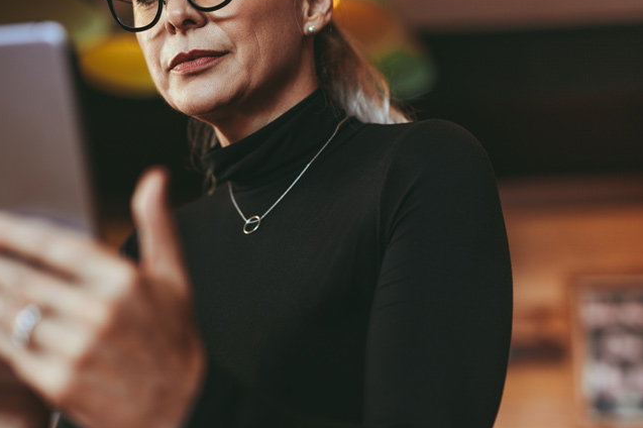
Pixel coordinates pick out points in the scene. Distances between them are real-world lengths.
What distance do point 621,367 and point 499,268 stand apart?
361 centimetres

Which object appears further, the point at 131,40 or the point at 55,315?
the point at 131,40

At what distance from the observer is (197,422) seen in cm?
50

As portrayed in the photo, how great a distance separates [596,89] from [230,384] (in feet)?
11.3

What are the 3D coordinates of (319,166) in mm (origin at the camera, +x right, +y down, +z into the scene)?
(-3, -68, 1074)

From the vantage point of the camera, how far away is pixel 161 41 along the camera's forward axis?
3.44 feet

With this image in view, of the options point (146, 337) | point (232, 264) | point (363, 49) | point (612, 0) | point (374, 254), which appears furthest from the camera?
point (612, 0)

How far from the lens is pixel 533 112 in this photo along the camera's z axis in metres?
3.74

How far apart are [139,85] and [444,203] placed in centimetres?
233

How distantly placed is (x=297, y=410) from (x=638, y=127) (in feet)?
11.2

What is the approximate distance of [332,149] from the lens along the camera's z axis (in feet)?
3.56

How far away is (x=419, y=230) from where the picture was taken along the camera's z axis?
766mm

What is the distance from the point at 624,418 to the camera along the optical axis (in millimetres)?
3913

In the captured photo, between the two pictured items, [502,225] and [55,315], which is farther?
[502,225]

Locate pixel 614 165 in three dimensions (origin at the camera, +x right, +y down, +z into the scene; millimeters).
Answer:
(1617, -270, 4163)

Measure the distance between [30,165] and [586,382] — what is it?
3972 millimetres

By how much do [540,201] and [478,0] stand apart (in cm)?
128

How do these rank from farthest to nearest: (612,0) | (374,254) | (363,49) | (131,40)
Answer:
(612,0)
(131,40)
(363,49)
(374,254)

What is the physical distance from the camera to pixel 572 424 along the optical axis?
13.1 ft

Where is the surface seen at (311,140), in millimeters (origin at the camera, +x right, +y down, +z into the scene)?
(-15, -106, 1100)

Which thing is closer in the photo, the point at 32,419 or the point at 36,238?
the point at 36,238

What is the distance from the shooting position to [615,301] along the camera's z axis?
13.5ft

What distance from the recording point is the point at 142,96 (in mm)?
4085
